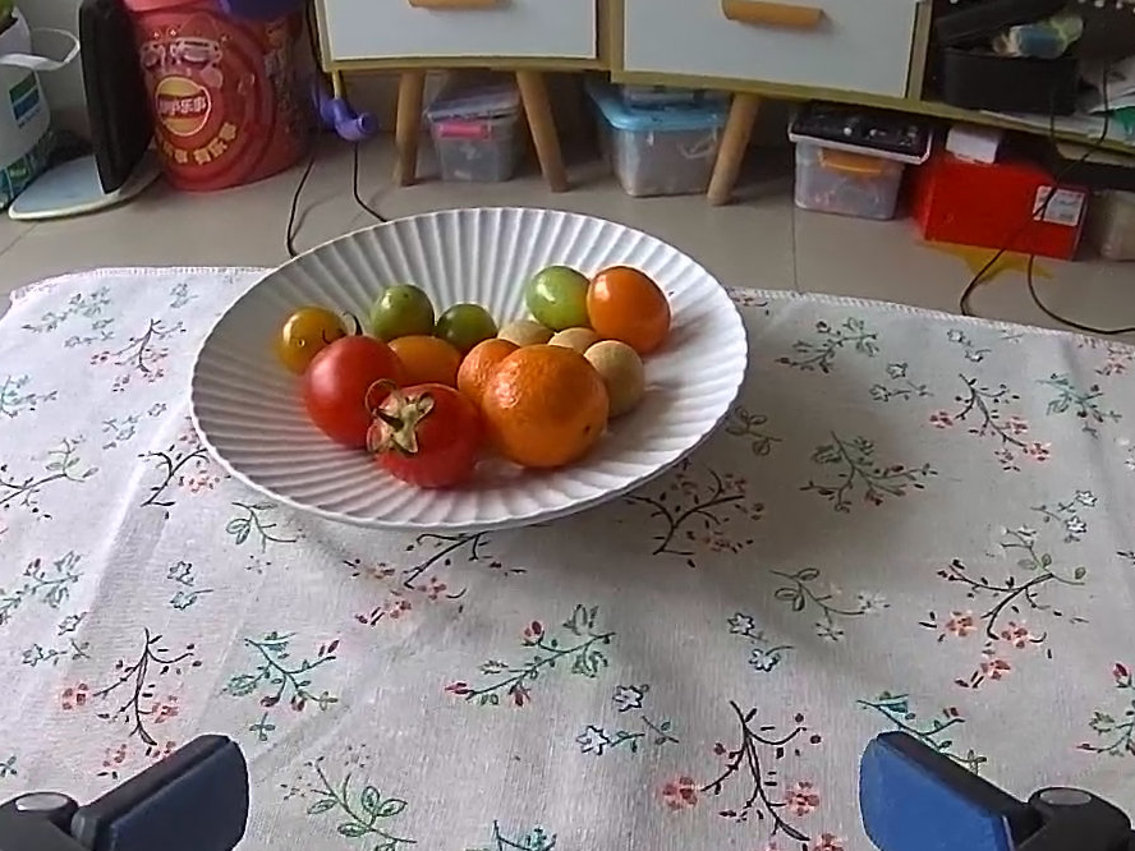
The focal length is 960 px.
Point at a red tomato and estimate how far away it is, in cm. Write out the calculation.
Location: (430, 428)
Edge pixels: (374, 417), (478, 452)
Size in pixels = √((478 - 374)² + (452 - 417)²) = 110 px
Physical size ≈ 3.4 cm
Distance = focal length × physical size / size in pixels = 960 × 3.4 / 110 = 29.7 cm
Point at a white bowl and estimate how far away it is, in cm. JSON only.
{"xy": [479, 254], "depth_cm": 40.0}
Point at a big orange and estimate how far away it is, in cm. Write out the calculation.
Location: (543, 405)
Edge pixels: (500, 451), (588, 363)
Size in pixels = √((588 - 500)² + (451 - 363)²) = 124 px
Physical size ≈ 3.9 cm
Distance = focal length × physical size / size in pixels = 960 × 3.9 / 124 = 30.2 cm
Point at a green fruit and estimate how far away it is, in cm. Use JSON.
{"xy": [557, 295], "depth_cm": 35.8}
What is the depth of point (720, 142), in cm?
113.3
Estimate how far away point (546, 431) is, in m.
0.293
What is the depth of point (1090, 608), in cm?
28.6
